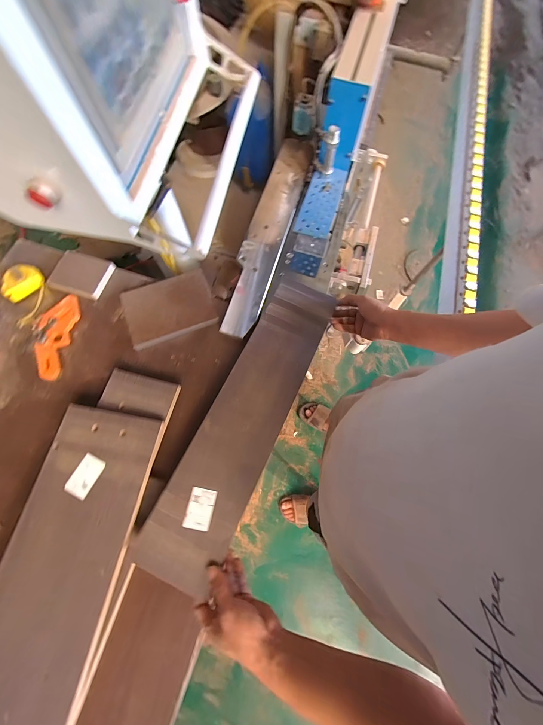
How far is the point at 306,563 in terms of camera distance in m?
1.247

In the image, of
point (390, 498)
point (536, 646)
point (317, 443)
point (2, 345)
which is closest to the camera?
point (536, 646)

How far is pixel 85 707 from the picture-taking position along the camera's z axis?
0.463 metres

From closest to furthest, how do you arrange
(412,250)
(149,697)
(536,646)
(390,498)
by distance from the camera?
(536,646) < (390,498) < (149,697) < (412,250)

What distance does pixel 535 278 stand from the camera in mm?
1705

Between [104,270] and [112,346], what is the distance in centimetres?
19.0

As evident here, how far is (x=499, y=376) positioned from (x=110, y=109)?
0.488 meters

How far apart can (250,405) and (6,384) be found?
516 mm

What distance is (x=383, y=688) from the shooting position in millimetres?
342

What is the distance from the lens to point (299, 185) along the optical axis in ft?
2.423

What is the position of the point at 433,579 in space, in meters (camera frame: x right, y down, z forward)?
(0.126, 0.164, 0.219)

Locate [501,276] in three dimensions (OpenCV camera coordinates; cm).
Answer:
(148.1, -56.2, 170.8)

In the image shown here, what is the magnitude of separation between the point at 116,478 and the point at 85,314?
375mm

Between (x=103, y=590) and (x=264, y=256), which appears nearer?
(x=103, y=590)

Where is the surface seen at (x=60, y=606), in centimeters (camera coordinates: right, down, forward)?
(-31.8, 36.7, 46.6)

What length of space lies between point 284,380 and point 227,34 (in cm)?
127.6

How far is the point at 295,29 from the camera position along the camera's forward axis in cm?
65.4

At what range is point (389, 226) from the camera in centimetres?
177.5

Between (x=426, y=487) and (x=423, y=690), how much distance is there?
0.284 metres

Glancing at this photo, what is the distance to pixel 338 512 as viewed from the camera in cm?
40.1

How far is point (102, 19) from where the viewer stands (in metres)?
0.279

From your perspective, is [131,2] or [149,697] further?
[149,697]

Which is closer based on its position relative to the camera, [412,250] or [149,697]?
[149,697]
